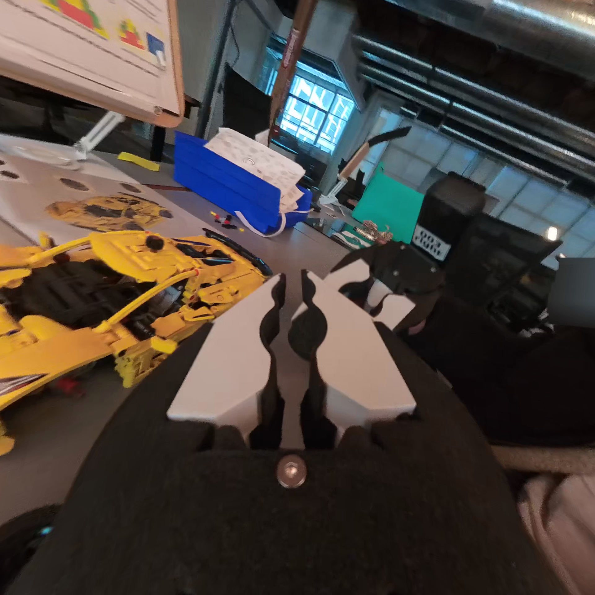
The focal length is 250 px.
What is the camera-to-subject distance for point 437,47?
13.487 feet

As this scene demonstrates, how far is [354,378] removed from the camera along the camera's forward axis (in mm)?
73

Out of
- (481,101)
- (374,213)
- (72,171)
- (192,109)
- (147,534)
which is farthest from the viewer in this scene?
(481,101)

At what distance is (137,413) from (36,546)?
0.09 meters

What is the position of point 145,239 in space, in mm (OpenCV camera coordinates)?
(-129, -49, 212)

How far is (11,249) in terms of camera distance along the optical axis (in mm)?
170

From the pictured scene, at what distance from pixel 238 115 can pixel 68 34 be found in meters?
1.13

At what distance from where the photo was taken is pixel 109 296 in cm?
17.9

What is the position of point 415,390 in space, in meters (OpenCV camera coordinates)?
(0.033, 0.026, 0.070)

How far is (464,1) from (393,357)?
12.731 feet

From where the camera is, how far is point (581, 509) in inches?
8.39

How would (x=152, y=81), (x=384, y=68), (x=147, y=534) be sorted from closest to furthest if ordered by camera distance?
(x=147, y=534) < (x=152, y=81) < (x=384, y=68)

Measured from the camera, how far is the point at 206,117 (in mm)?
706

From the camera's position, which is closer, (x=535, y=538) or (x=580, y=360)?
(x=535, y=538)

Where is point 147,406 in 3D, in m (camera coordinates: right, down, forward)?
(-0.039, 0.028, 0.065)

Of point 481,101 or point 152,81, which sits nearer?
point 152,81

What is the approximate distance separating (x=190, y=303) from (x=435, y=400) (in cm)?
20.7

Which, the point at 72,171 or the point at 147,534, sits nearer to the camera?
the point at 147,534

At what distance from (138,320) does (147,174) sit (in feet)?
1.71

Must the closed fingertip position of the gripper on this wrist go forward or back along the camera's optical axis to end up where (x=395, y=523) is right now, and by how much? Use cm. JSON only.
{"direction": "back", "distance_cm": 11.0}

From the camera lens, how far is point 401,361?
0.08 meters

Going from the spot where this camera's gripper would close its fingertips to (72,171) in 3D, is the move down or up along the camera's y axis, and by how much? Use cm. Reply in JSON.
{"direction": "up", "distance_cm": 16.9}

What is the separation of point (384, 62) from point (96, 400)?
6.50m

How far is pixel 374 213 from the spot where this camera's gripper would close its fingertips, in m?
1.34

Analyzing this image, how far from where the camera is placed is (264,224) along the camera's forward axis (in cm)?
54.7

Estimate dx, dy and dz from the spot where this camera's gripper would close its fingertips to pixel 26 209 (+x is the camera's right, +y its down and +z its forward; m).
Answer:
(-0.276, -0.075, 0.102)

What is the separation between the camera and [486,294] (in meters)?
1.01
